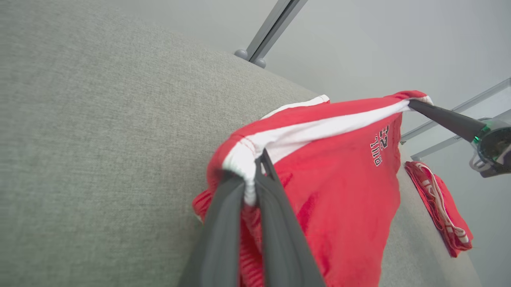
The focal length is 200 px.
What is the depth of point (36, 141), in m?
0.103
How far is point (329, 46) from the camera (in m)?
0.606
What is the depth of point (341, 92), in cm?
78.1
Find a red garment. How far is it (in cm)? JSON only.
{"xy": [432, 188], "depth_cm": 38.3}
